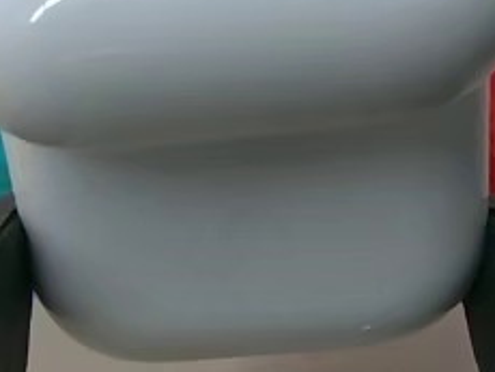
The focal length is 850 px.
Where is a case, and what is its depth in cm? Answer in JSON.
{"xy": [242, 97], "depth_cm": 7.2}
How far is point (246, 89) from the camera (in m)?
0.071
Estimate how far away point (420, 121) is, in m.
0.080
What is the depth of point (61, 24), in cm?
7.0
